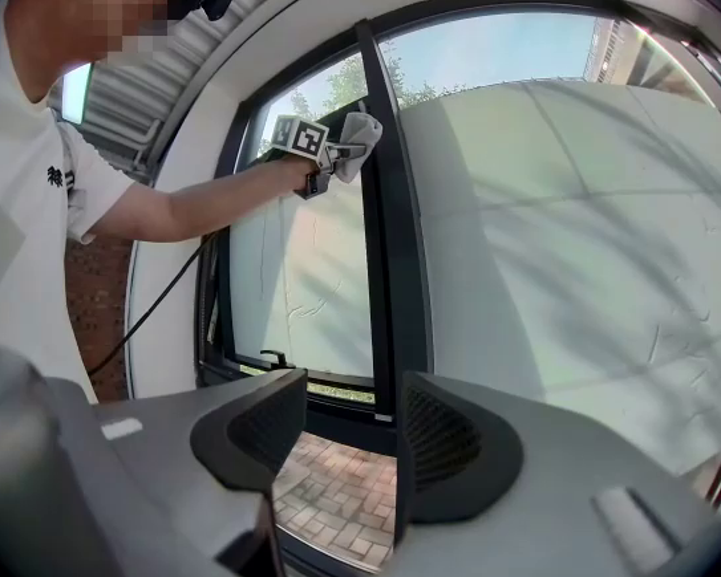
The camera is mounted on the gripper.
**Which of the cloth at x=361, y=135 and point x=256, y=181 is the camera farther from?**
The cloth at x=361, y=135 is more distant.

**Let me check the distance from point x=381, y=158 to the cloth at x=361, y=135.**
It's about 6.4 centimetres.

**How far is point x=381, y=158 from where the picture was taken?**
Close to 37.9 centimetres.

